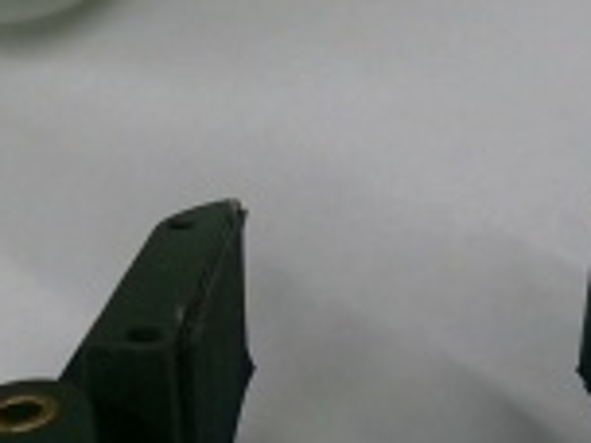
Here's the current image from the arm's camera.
the camera and the surface at (293, 165) less than 300mm apart?

Yes

the camera and the surface at (40, 433) less than 90mm apart?

Yes

the camera and the surface at (285, 409) less than 300mm apart?

Yes

the camera and the surface at (464, 130) less than 200mm apart?

Yes

the camera and the surface at (219, 192) less than 200mm apart?

Yes

